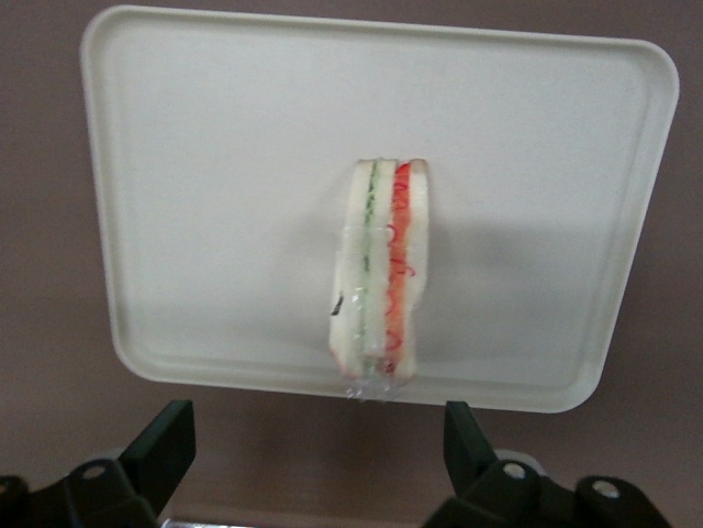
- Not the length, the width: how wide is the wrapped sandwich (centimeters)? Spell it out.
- five centimetres
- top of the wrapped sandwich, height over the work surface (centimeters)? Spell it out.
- ten centimetres
